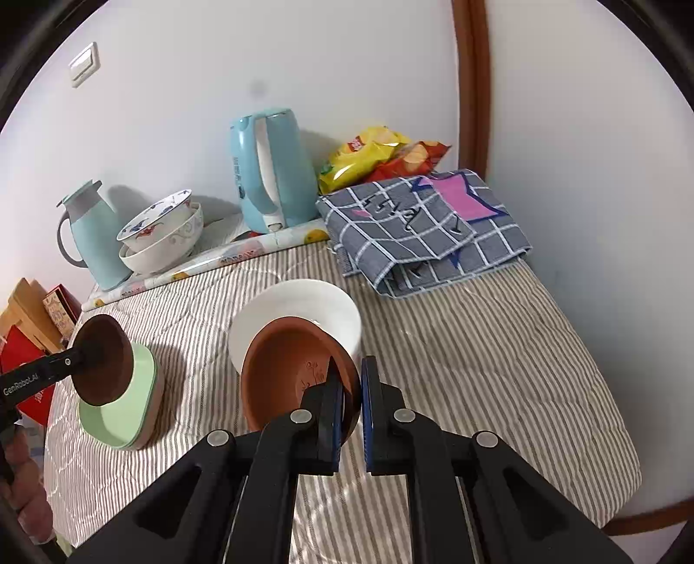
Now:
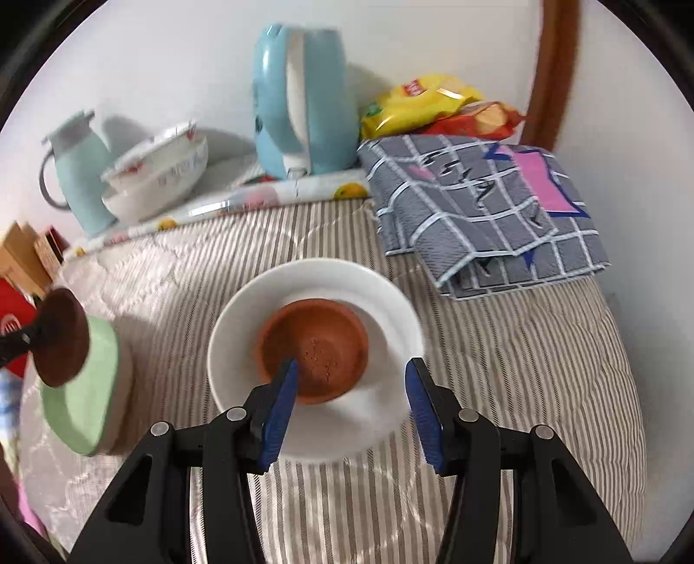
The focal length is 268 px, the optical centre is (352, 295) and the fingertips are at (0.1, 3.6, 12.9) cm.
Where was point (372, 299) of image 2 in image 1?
[334, 307]
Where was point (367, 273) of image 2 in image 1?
[328, 288]
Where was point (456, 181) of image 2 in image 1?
[389, 214]
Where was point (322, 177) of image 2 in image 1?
[294, 228]
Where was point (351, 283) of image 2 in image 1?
[317, 297]
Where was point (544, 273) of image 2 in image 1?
[470, 268]
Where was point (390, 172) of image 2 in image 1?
[338, 217]
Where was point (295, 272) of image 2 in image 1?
[277, 294]
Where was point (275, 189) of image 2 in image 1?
[260, 241]
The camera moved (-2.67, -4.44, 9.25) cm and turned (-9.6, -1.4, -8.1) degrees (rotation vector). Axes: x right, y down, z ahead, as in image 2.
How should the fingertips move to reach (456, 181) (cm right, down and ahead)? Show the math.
Same point in image 1: (389, 214)
Lens distortion: too large to triangulate
Depth by eye: about 24.0 cm
Right of the camera: about 10.6 cm
Down from the camera: about -11.7 cm
Offset = (right, down, depth) - fingertips = (10.6, -11.7, 24.0) - (0.1, 3.6, 12.9) = (10.5, -15.3, 11.1) cm
Between the fingers? no
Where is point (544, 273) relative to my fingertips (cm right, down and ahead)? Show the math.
Same point in image 1: (470, 268)
Lens distortion: too large to triangulate
Depth by eye: about 22.5 cm
Right of the camera: about 20.0 cm
Down from the camera: about -2.3 cm
Offset = (right, down, depth) - fingertips = (20.0, -2.3, 22.5) - (0.1, 3.6, 12.9) = (19.9, -5.9, 9.6) cm
Between the fingers? no
